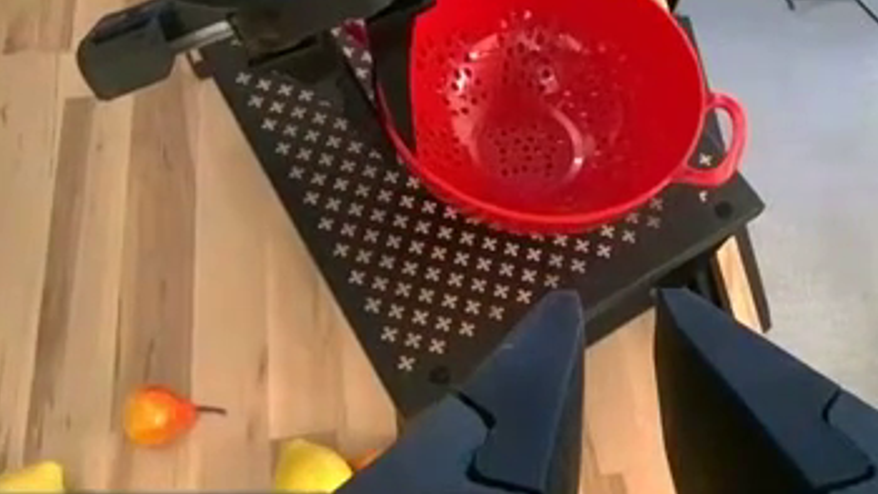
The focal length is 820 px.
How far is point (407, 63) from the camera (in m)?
0.33
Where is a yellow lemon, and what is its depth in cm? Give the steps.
Pixel: (312, 467)
Edge pixels: (277, 466), (347, 466)
Span in the image = 347 - 277 = 70 px
True span ≈ 3.8 cm
Distance = focal length * true span / span in the image = 820 * 3.8 / 70 = 44.5 cm
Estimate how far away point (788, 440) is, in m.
0.07
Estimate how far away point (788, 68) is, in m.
1.76
